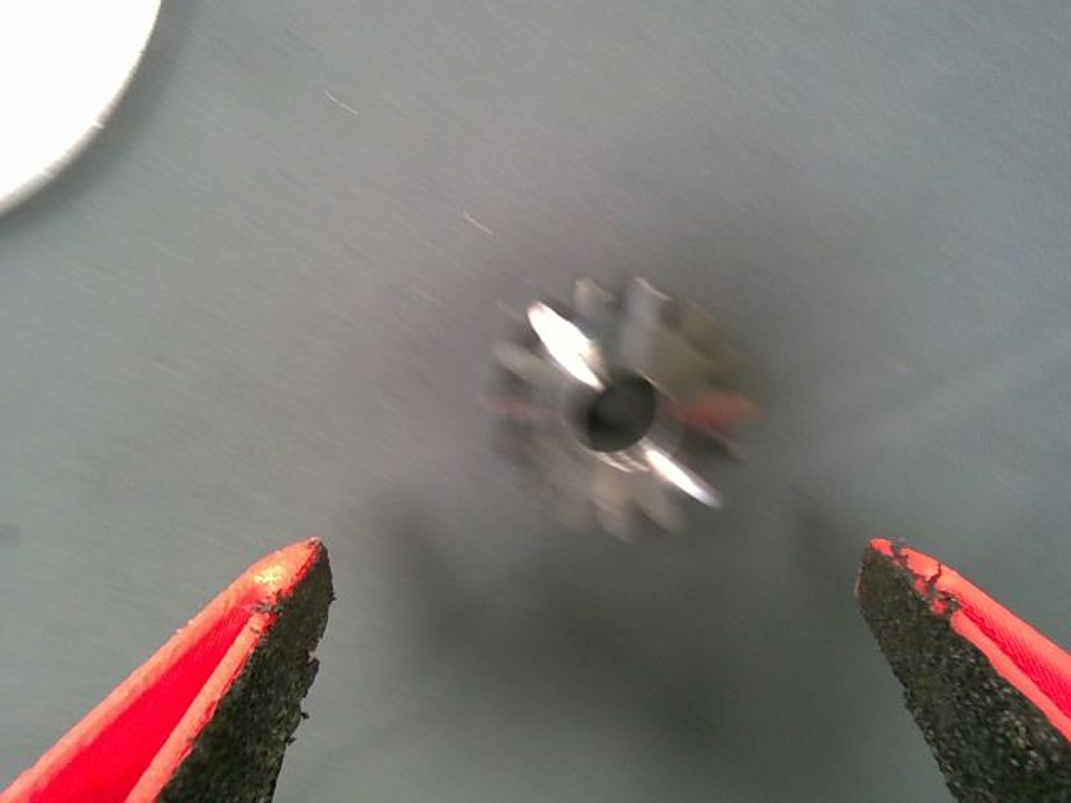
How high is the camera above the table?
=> ~12.5 cm.
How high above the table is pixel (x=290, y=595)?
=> ~5.2 cm.
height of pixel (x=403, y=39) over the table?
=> ~0.0 cm.
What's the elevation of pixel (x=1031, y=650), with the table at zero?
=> ~6.3 cm.
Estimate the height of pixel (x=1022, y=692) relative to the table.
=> ~6.7 cm.
